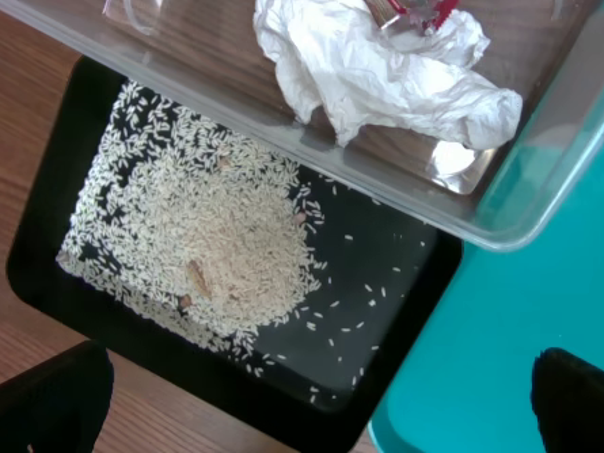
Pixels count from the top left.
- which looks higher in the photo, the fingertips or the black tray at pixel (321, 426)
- the fingertips
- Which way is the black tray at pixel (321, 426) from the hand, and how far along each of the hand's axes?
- 0.1 inches to the left, 8.3 inches down and 5.8 inches forward
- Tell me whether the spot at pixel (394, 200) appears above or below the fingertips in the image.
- above
